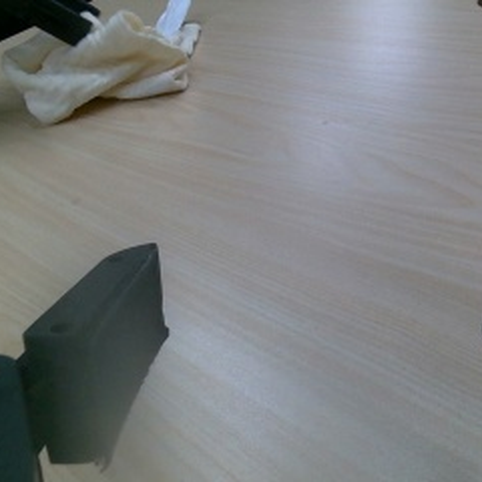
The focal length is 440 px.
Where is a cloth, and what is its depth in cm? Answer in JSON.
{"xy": [127, 63], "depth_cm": 34.0}
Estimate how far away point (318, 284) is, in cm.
18.7
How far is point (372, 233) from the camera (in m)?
0.204
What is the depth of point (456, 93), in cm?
28.2
